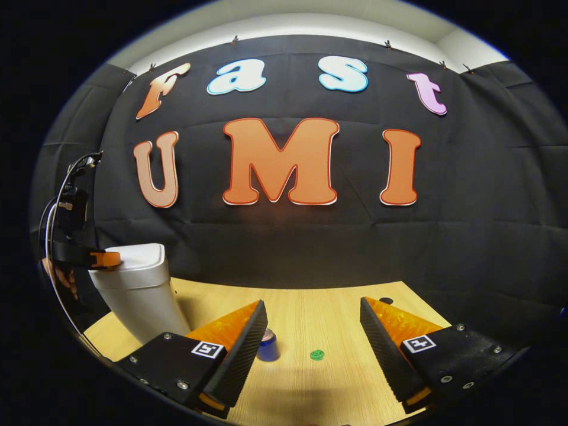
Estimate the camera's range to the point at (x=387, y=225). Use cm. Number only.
57.1
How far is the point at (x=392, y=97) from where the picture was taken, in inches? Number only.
18.2
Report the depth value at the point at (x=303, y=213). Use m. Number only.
0.585
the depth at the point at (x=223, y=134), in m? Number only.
0.548
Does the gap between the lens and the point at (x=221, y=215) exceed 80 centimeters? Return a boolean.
false
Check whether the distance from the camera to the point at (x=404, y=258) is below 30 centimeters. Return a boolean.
false
